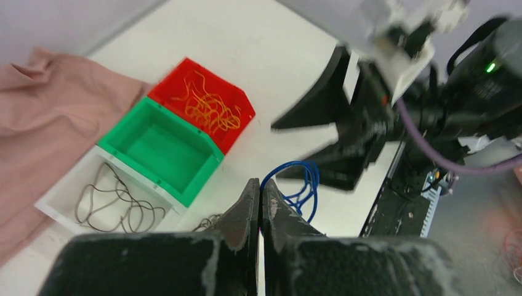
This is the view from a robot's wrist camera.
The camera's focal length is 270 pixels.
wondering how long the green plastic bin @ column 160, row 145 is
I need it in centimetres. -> 18.1 centimetres.
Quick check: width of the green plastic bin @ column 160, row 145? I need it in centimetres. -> 11.8 centimetres.
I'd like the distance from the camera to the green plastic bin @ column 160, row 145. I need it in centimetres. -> 53.6 centimetres.
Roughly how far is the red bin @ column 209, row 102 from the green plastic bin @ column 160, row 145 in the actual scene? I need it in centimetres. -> 13.3 centimetres.
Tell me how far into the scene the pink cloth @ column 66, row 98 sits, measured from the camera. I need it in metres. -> 0.528 metres.
